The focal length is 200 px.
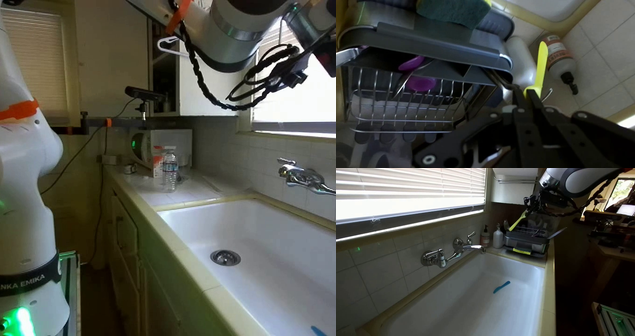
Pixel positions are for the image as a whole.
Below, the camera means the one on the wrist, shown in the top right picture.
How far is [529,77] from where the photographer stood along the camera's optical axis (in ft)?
1.51

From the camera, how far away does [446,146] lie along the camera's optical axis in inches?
3.67

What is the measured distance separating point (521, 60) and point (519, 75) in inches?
1.73

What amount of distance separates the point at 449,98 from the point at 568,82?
0.34 m

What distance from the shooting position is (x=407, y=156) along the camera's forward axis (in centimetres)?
67.4

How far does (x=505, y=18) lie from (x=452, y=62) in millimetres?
150

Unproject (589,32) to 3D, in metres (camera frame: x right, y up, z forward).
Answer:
(0.265, 0.132, 0.496)

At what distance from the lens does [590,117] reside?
117 mm

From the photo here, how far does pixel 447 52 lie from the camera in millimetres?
336

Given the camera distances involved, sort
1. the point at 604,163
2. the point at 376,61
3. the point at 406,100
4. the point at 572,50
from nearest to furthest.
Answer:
1. the point at 604,163
2. the point at 376,61
3. the point at 572,50
4. the point at 406,100

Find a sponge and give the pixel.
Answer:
(454,5)

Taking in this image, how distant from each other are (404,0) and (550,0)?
355 mm

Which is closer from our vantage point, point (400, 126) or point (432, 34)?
point (432, 34)

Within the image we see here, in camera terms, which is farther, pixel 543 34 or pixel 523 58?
pixel 543 34

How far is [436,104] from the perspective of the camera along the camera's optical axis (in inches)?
24.54

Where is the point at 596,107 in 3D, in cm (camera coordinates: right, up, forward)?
(25.2, -5.3, 44.2)

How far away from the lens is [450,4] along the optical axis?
337mm

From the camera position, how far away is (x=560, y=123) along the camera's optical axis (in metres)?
0.11
